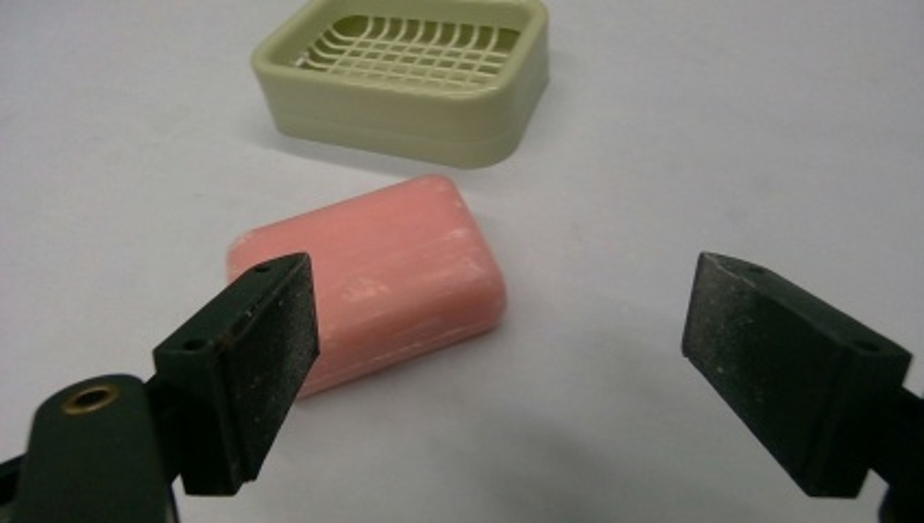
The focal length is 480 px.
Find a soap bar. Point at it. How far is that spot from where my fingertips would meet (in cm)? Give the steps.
Where the fingertips would meet: pixel (498, 288), depth: about 11.2 cm
Soap bar: pixel (371, 280), depth: about 13.3 cm
Ahead = object depth - fingertip depth = 13.3 - 11.2 = 2.1 cm
Right of the fingertips: about -3.4 cm
Down from the fingertips: about -0.1 cm
Distance = sqrt(ahead^2 + right^2 + down^2) = sqrt(2.1^2 + (-3.4)^2 + (-0.1)^2) = 4.0 cm
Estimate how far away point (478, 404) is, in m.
0.137
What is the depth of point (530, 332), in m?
0.150
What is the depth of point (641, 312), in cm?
15.0
